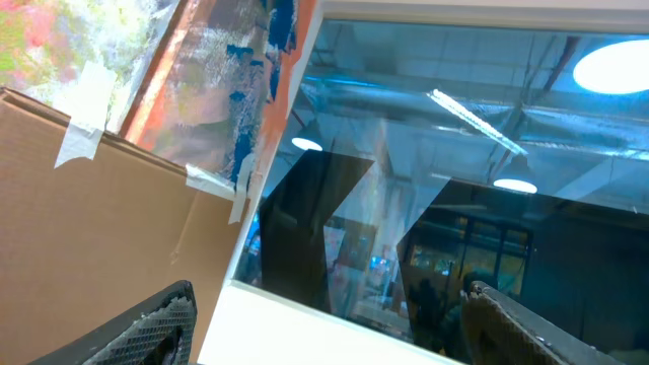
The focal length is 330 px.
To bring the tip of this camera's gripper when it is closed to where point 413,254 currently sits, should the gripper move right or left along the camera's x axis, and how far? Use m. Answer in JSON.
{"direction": "right", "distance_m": 0.215}

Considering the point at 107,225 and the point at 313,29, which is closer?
the point at 107,225

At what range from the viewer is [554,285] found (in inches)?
28.44

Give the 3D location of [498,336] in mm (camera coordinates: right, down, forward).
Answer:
(39, 35, 75)

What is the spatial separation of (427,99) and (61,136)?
0.816 metres

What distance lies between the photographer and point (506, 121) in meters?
0.847

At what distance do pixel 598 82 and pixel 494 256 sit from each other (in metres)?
0.517

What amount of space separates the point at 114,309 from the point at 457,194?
0.776m

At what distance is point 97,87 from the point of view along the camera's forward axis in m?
0.488

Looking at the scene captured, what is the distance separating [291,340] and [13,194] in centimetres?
63.6

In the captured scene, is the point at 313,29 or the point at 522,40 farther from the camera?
the point at 313,29

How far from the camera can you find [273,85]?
91.9 centimetres

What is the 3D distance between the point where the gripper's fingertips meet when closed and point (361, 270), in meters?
0.776

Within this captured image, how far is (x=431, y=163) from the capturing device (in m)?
0.864

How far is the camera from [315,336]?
0.811 metres

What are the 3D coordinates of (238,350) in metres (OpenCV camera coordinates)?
(-0.226, 0.429, 0.839)

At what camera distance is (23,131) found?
410 mm

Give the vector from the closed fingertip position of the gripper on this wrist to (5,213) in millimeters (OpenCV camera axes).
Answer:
(-402, 5, 314)

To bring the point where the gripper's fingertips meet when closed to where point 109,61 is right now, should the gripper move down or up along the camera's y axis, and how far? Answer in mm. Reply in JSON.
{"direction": "up", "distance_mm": 219}

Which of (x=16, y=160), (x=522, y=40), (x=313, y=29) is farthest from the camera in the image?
(x=313, y=29)

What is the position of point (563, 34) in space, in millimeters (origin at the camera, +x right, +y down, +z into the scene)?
(637, -399, 877)

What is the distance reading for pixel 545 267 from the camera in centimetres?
73.6

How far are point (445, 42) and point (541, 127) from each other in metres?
0.360

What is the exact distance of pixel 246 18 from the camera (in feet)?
2.506

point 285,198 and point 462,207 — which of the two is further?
point 285,198

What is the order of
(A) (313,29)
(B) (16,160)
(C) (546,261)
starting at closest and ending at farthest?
1. (B) (16,160)
2. (C) (546,261)
3. (A) (313,29)

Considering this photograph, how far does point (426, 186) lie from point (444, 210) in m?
0.077
